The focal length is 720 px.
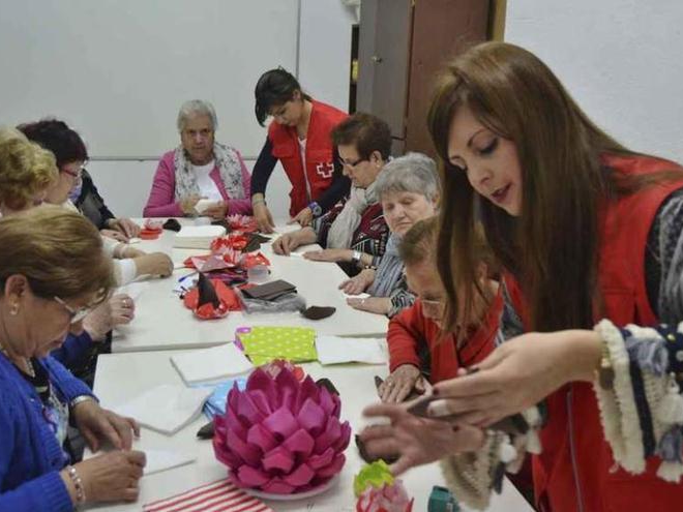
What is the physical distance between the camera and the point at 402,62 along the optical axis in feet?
15.1

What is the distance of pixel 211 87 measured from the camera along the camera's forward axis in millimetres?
5780

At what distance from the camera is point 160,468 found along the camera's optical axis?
1.53 metres

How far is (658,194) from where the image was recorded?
0.99m

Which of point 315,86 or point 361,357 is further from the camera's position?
point 315,86

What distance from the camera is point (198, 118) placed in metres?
4.27

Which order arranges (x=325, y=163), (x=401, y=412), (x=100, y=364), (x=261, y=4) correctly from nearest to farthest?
(x=401, y=412)
(x=100, y=364)
(x=325, y=163)
(x=261, y=4)

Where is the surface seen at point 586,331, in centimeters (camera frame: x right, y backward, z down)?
(29, -85, 9)

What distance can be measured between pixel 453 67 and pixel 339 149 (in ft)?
7.50

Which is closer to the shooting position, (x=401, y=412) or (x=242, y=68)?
(x=401, y=412)

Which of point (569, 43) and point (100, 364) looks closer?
point (100, 364)

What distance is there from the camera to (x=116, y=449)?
1629 mm

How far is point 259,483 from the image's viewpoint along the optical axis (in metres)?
1.40

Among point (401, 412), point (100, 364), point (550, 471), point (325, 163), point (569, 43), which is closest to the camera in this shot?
point (401, 412)

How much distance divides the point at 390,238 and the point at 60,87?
3.63 m

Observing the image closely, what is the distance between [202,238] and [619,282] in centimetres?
276

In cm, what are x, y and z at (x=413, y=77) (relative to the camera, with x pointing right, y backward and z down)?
(45, -450, -113)

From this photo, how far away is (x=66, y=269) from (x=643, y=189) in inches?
40.7

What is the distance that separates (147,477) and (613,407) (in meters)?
1.02

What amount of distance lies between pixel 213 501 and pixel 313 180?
2.87 m

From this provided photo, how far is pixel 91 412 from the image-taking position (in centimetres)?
165

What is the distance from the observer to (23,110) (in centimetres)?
545

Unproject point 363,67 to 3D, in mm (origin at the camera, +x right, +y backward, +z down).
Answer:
(182, -5833, -1534)
